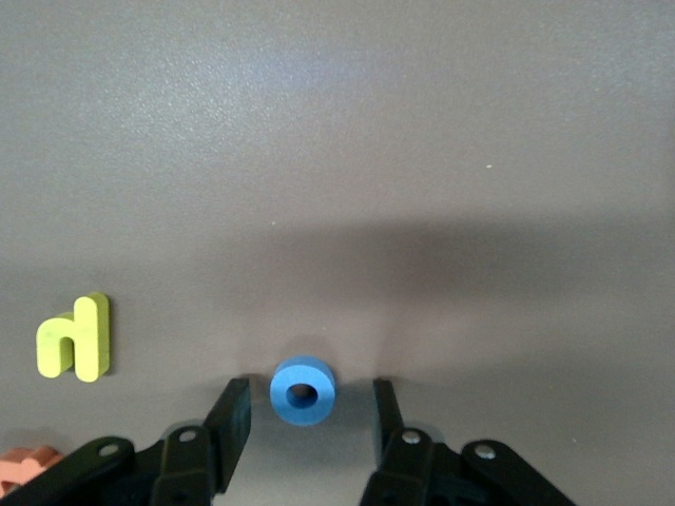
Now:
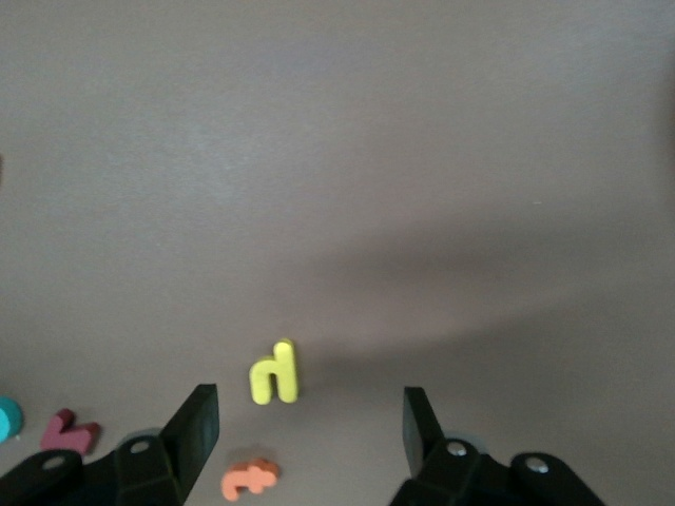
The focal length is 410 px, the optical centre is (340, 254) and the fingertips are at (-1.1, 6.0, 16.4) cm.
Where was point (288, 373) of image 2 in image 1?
[91, 342]
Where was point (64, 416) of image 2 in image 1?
out of view
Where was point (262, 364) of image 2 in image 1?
[54, 323]
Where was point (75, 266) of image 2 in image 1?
out of view
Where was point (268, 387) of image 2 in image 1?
[60, 355]
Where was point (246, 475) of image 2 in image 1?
[18, 469]
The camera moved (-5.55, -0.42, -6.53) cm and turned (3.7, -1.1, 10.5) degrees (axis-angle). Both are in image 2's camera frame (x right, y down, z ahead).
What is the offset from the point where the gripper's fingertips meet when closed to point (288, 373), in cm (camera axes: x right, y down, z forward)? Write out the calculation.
In image 1: (91, 342)
Lens distortion: small
Corrected for the turn = (91, 342) rotated by (-3.7, 1.1, -10.5) degrees = (120, 413)
Disparity in x = 120 - 288 = -168 px
Pixels from centre = 120 - 340 = -220 px
Depth = (focal length · move right - pixels from centre · move ahead) / disparity = (410 · (-5.55) - (-220) · (-6.53)) / (-168) = (-2275.5 - 1436.6) / (-168) = -3712.1 / (-168) = 22.1 cm
Right of the camera = (x - centre x) · depth / focal length = (288 - 340) · 22.1 / 410 = -2.8 cm
Down from the camera = (y - centre y) · depth / focal length = (373 - 254) · 22.1 / 410 = 6.4 cm
Offset = (right, down, depth) - fingertips = (-2.8, 6.4, 22.1) - (-1.1, 6.0, 16.4) = (-1.7, 0.4, 5.7) cm
Between the fingers? no
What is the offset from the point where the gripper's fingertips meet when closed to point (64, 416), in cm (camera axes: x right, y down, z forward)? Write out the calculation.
In image 1: out of view, so can't triangulate
Estimated depth ≈ 22.4 cm
Right of the camera ≈ -15.3 cm
Down from the camera ≈ 9.0 cm
Offset = (right, down, depth) - fingertips = (-15.3, 9.0, 22.4) - (-1.1, 6.0, 16.4) = (-14.2, 3.0, 6.0) cm
Between the fingers? no
